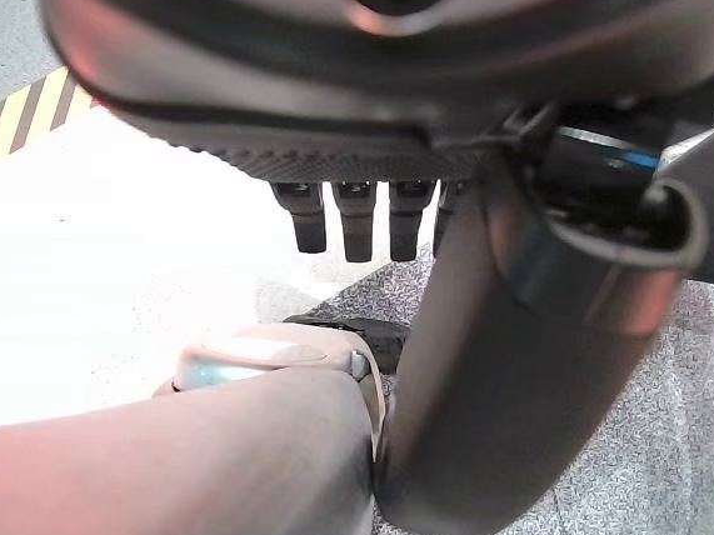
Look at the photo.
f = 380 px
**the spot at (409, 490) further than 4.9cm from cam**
Yes

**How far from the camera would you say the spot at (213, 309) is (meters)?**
0.534

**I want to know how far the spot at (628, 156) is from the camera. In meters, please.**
0.049

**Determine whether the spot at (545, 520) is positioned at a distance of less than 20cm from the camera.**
No

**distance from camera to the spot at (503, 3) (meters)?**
0.043

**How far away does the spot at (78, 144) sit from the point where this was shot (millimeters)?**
569

